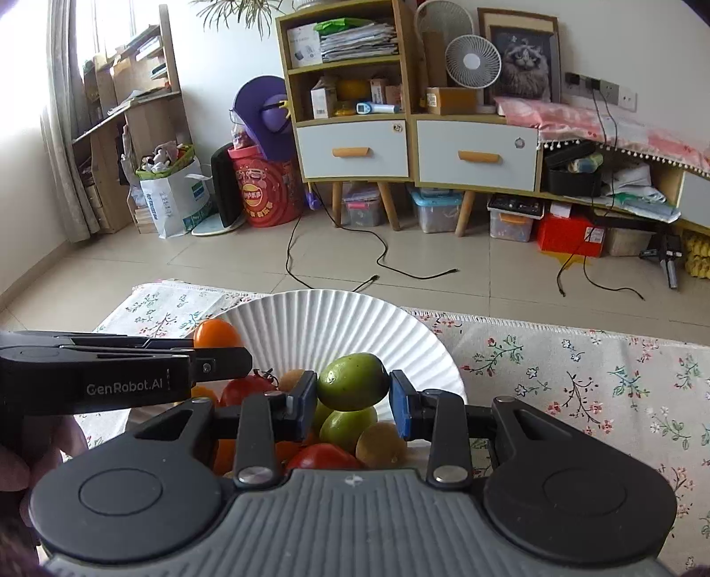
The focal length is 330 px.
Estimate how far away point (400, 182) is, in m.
0.986
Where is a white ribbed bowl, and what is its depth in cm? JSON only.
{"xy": [297, 329], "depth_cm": 24.0}
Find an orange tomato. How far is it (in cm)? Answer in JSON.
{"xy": [215, 333], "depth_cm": 18.5}
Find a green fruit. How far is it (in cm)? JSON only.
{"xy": [356, 381], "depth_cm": 12.8}
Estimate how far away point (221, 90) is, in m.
1.173
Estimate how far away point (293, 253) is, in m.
1.079
